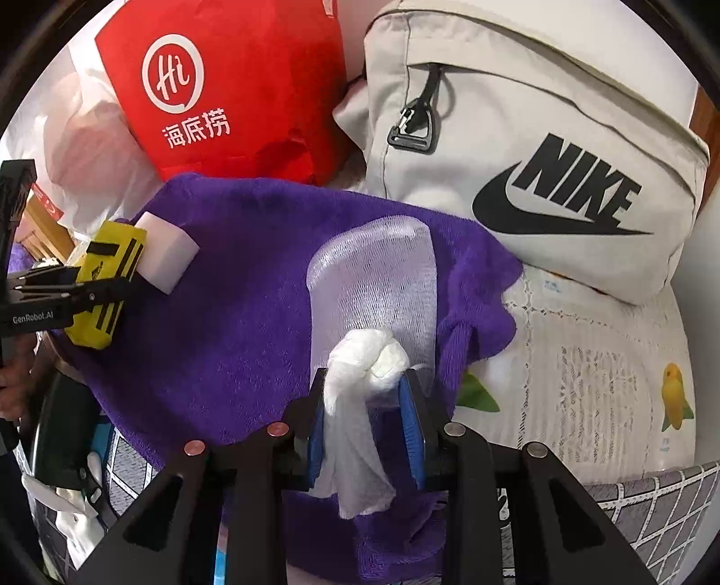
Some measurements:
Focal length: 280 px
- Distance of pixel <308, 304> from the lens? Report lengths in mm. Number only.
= 175
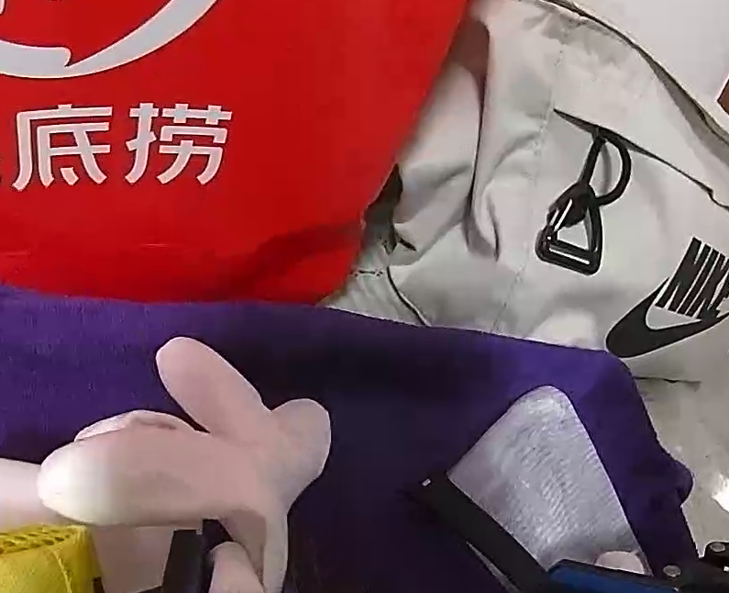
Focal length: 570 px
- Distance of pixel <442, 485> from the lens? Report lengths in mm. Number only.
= 205
